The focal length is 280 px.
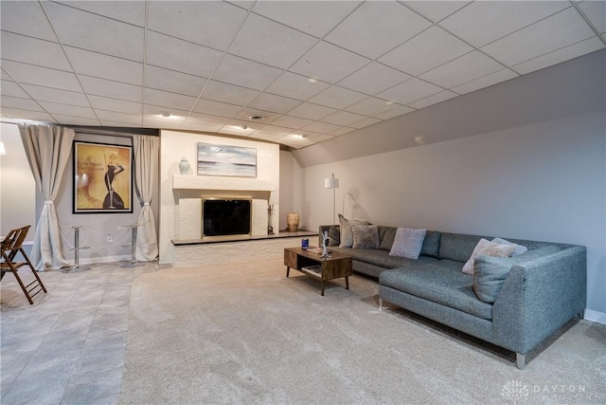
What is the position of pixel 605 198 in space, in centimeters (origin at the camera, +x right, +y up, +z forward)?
(303, 4, 277)

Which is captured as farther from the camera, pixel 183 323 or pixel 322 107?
pixel 322 107

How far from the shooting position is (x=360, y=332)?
102 inches

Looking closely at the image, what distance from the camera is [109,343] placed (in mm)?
2414

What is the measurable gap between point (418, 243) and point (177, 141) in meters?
4.78

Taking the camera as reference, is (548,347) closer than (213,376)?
No

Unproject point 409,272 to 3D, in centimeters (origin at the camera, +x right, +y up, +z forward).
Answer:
(117, -77, 304)

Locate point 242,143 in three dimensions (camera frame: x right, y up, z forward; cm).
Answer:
(-133, 130, 614)

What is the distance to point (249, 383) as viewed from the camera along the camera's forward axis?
6.17ft

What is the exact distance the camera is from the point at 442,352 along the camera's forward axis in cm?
227

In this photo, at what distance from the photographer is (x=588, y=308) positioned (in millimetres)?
2887

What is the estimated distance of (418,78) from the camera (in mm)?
3037

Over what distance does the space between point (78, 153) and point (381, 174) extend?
5.70m

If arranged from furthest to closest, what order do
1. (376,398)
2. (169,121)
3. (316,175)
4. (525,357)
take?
(316,175), (169,121), (525,357), (376,398)

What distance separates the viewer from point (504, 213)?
3.58 metres

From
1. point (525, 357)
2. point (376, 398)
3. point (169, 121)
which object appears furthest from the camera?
point (169, 121)

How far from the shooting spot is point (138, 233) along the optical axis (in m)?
5.48

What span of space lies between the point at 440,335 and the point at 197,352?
7.09ft

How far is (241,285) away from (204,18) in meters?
3.21

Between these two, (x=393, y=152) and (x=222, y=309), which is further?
(x=393, y=152)

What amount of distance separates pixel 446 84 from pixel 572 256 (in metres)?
2.14

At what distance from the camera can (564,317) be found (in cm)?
249

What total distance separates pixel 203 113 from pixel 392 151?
332 centimetres
